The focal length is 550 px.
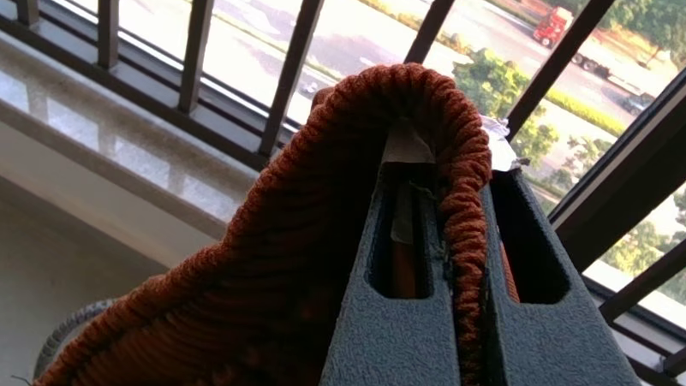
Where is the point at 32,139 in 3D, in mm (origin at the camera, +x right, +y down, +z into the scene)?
(-489, -87, 935)

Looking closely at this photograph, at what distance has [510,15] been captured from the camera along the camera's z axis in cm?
58.4

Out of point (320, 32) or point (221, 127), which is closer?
point (320, 32)

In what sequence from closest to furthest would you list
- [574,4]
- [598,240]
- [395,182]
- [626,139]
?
[395,182] < [574,4] < [626,139] < [598,240]

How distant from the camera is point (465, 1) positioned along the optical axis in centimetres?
58.9

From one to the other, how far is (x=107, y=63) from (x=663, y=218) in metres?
0.800

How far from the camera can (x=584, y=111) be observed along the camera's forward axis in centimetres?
63.8

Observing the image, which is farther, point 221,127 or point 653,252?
point 221,127

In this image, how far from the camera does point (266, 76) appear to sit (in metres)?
0.804

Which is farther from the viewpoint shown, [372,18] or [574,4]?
[372,18]

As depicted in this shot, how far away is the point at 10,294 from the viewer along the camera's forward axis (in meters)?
0.905

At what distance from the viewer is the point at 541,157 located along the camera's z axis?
2.324 ft

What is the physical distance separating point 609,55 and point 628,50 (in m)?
0.020

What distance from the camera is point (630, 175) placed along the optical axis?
2.112ft

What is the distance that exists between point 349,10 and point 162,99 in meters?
0.330

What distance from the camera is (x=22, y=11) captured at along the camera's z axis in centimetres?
82.9

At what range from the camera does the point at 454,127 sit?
0.330ft

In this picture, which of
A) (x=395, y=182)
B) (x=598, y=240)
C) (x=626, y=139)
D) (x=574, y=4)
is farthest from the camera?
(x=598, y=240)

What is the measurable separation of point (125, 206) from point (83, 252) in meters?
0.109

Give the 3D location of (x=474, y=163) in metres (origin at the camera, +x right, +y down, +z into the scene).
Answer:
(0.024, -0.005, 0.097)

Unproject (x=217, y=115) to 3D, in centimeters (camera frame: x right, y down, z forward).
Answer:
(-17.9, -11.6, 83.2)

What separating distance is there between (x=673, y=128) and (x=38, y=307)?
3.013ft

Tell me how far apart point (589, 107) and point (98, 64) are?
0.687m
